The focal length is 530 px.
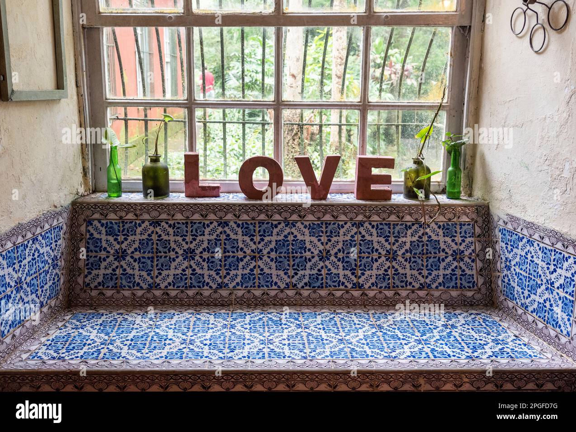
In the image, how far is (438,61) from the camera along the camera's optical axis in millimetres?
2813

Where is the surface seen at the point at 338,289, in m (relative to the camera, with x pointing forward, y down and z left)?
(2.63, 0.37, -0.25)

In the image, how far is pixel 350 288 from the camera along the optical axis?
2.63 m

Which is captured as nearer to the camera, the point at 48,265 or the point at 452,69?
the point at 48,265

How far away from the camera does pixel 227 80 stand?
9.30 feet

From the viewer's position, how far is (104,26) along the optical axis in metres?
2.70

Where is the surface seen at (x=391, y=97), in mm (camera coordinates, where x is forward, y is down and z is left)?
(2847, -638, -556)

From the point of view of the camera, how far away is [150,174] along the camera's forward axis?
2733mm

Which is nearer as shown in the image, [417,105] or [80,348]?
[80,348]

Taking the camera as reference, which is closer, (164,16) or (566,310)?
(566,310)

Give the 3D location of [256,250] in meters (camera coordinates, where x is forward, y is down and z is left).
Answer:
(2.63, 0.17, 0.16)

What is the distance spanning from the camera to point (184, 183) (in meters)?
2.81

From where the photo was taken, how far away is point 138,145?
2.88 meters

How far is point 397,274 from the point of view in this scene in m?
2.63

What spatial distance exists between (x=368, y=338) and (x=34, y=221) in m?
1.51

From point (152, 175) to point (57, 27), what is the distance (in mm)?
811

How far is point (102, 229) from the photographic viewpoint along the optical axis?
260 cm

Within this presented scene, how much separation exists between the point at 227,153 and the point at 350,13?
38.3 inches

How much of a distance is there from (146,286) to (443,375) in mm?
1436

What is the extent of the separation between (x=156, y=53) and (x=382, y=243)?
1.53m
